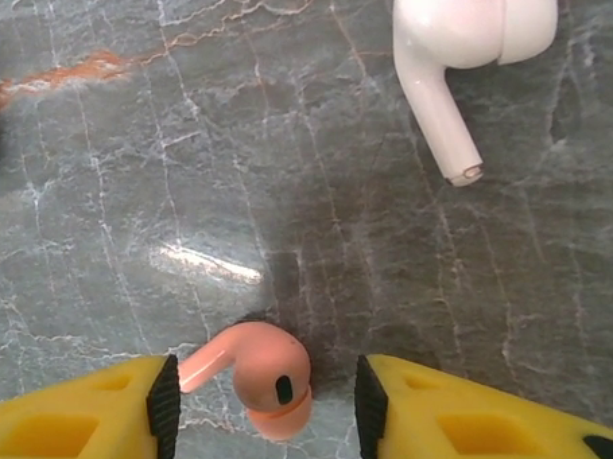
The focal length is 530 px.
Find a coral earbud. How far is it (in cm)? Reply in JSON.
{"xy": [267, 377], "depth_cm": 9.5}
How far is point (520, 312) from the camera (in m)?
0.088
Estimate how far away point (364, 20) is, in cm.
8.8
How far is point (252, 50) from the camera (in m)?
0.097
